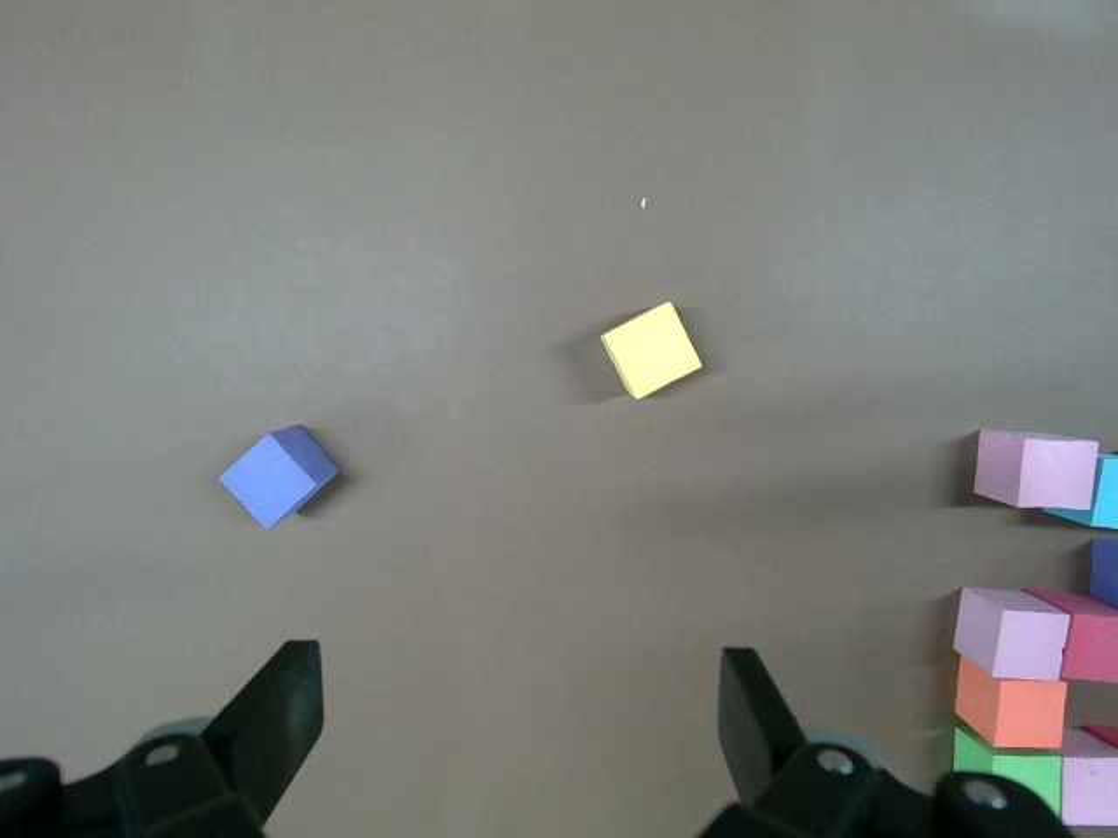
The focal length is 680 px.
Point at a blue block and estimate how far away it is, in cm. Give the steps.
Position in the image: (282, 472)
Opposite edges: (243, 505), (315, 444)
Span in the image = sqrt((315 - 243)^2 + (505 - 444)^2) = 94 px
Real span ≈ 7.8 cm
Depth = focal length * real span / span in the image = 680 * 7.8 / 94 = 56.4 cm
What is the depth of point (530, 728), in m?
0.65
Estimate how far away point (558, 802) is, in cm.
65.8
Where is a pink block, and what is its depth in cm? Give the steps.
Position in the image: (1092, 636)
Opposite edges: (1072, 594), (1072, 678)
Span in the image = 678 - 594 = 84 px
Real span ≈ 7.7 cm
Depth = focal length * real span / span in the image = 680 * 7.7 / 84 = 62.3 cm
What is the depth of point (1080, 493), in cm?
56.3
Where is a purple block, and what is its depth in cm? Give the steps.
Position in the image: (1010, 632)
Opposite edges: (1004, 678), (1018, 591)
Span in the image = sqrt((1018 - 1004)^2 + (678 - 591)^2) = 88 px
Real span ≈ 8.2 cm
Depth = focal length * real span / span in the image = 680 * 8.2 / 88 = 63.4 cm
